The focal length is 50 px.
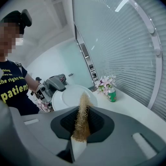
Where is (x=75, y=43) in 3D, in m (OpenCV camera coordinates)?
(-0.345, -1.667, 1.705)

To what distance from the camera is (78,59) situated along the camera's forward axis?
1.901 meters

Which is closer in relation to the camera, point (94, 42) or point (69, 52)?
point (94, 42)

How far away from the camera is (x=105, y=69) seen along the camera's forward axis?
678mm

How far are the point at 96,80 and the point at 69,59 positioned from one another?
1.574m

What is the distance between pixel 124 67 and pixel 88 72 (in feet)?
5.850

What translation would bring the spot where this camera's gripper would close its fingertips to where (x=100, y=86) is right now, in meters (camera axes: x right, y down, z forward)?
(0.155, -0.023, 0.303)

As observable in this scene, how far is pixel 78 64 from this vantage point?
1.952m

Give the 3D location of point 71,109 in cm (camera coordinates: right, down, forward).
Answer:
(-2.0, 4.9, 8.2)

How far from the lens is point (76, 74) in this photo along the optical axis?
205.1cm

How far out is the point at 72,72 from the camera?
2.018m

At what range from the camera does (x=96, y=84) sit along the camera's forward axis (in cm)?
45.4

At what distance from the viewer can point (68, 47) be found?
1.736 metres

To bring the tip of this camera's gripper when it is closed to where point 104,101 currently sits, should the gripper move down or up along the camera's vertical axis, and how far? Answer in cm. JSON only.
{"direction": "down", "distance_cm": 12.1}

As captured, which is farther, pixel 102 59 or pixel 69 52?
pixel 69 52

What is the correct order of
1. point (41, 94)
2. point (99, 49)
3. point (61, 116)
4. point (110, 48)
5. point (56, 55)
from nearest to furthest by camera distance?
point (61, 116), point (41, 94), point (110, 48), point (99, 49), point (56, 55)

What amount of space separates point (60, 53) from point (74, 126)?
2.338 metres

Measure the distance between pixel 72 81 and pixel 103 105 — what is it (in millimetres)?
1860

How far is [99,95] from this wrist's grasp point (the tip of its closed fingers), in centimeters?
46.4

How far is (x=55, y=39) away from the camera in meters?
1.590

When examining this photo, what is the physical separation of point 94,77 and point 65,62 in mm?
1456

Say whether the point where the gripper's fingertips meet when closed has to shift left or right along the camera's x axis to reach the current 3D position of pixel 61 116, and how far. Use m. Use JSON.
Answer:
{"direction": "left", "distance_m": 0.025}

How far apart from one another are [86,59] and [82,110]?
2.122 meters

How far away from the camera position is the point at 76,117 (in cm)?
8.6

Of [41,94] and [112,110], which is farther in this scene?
[112,110]

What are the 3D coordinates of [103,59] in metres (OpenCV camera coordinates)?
(0.282, -0.324, 0.601)

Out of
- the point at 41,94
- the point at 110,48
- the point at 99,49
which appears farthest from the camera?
the point at 99,49
